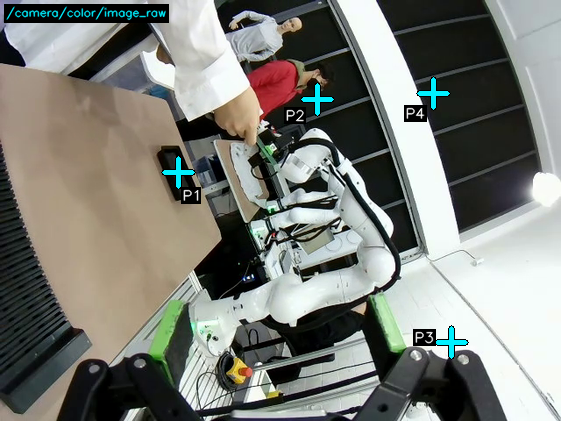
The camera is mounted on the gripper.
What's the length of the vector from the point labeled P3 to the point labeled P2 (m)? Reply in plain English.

Looks like 3.90 m.

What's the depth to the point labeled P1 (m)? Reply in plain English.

About 1.02 m from the camera.

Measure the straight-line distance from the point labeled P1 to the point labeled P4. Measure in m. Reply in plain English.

Close to 4.75 m.

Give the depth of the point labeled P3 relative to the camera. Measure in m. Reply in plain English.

3.03 m or so.

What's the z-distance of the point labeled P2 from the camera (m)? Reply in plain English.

4.73 m or so.

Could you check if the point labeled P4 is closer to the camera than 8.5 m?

yep

